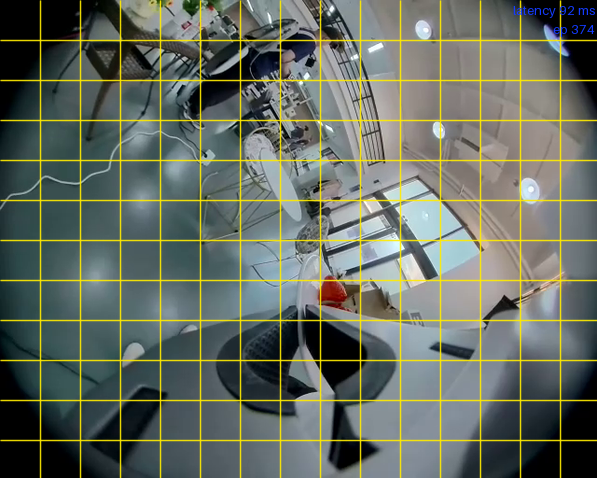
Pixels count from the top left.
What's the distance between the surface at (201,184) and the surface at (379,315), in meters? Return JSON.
{"answer_m": 3.1}
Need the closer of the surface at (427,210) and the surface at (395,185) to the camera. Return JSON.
{"answer": "surface at (427,210)"}
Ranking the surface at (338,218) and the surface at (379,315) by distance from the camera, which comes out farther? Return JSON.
{"answer": "surface at (338,218)"}
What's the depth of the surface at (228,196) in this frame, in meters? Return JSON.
{"answer_m": 1.3}
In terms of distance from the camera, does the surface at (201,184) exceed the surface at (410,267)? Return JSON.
{"answer": false}
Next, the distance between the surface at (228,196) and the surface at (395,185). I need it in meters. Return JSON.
{"answer_m": 5.6}
